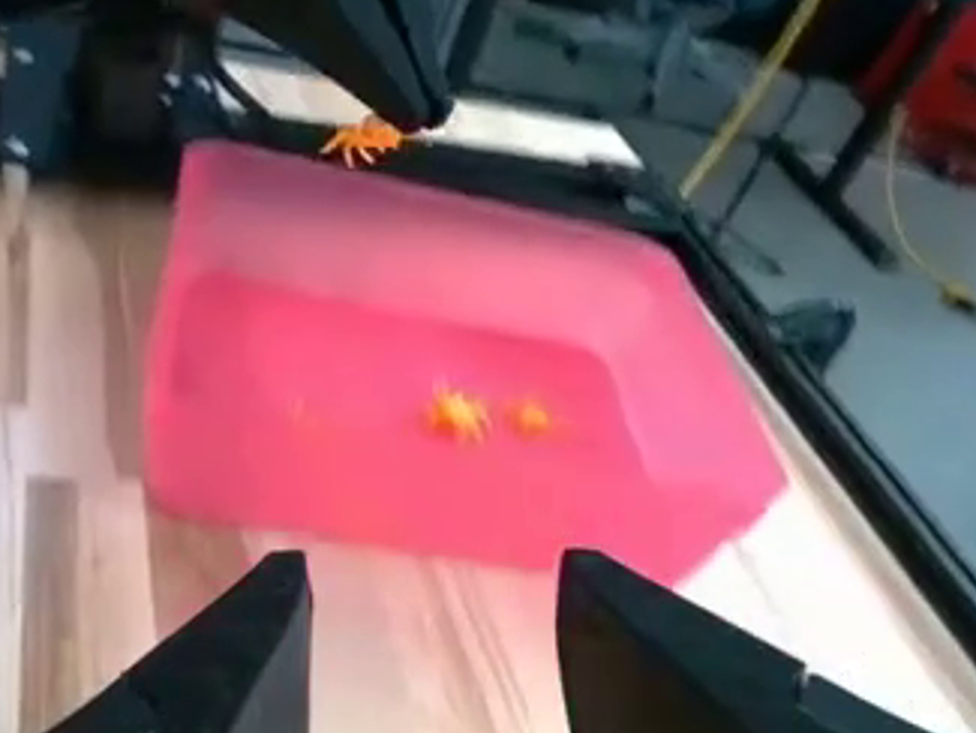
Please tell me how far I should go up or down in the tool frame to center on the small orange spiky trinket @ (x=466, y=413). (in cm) You'd move 10.2 cm down.
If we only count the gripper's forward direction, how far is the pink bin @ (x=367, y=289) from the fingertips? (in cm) The pink bin @ (x=367, y=289) is 41.1 cm ahead.
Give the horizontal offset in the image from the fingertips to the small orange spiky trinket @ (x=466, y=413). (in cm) Around 4.1 cm to the right.
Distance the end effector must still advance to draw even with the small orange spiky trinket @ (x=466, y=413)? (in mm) Around 338 mm to go.
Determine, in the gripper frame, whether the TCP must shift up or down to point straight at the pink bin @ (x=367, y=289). The gripper should go down.
